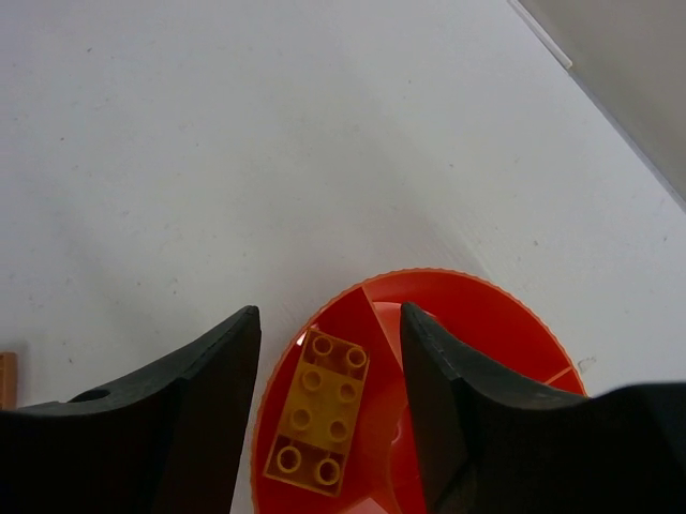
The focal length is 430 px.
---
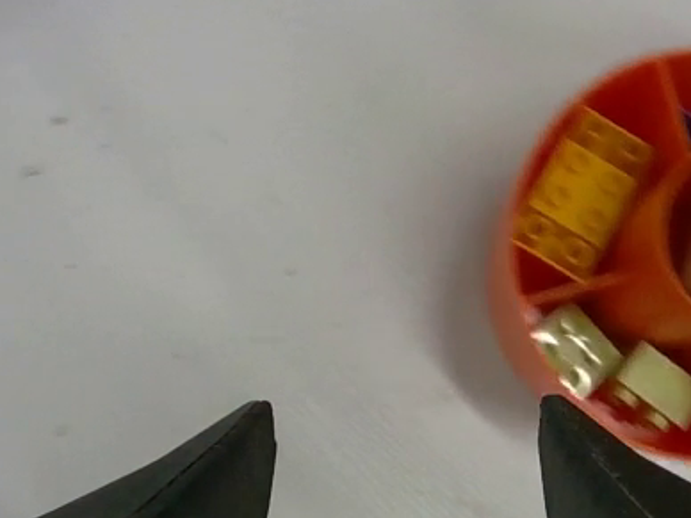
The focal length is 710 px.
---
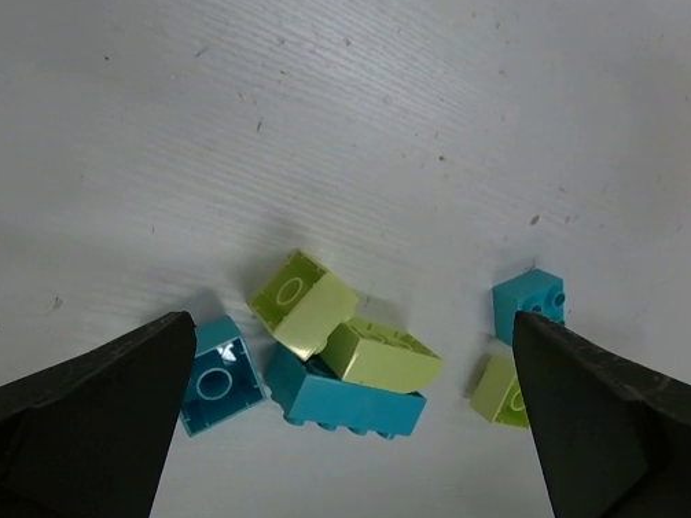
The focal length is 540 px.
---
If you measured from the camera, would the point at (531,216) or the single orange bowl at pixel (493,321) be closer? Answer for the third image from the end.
The single orange bowl at pixel (493,321)
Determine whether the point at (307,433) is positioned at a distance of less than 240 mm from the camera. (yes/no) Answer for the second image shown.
No
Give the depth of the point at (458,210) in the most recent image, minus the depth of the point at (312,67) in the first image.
-61 mm
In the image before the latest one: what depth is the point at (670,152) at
Approx. 246 mm
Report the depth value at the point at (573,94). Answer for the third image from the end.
Approx. 369 mm
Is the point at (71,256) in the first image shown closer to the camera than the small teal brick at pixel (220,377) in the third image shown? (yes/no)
No
